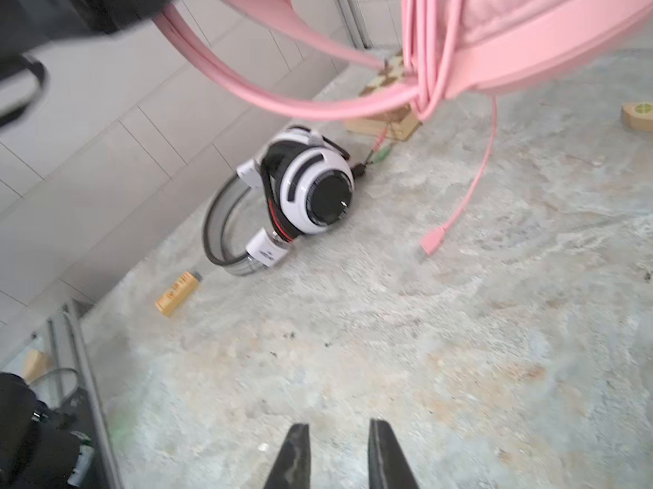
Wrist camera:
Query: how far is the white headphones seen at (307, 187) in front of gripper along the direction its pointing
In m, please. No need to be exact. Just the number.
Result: 0.33
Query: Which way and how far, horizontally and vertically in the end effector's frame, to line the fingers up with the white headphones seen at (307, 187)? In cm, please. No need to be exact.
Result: left 3 / down 6
